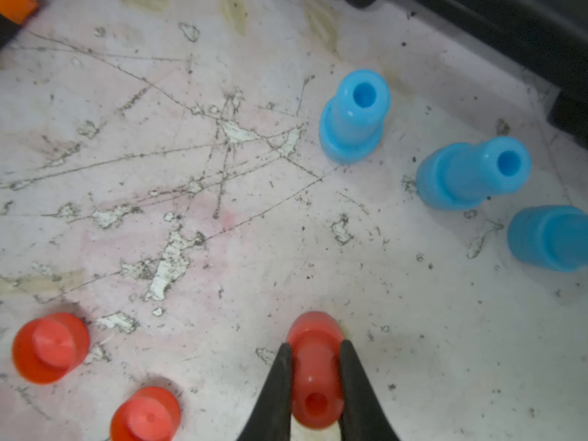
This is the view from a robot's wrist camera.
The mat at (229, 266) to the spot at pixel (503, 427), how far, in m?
0.145 m.

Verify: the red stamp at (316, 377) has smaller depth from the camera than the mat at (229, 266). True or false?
True.

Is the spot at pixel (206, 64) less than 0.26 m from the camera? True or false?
True.

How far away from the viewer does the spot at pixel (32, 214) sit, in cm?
12.2 cm.

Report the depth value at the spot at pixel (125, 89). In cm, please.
11.9 cm.

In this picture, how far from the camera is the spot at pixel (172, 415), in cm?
11.3 cm.

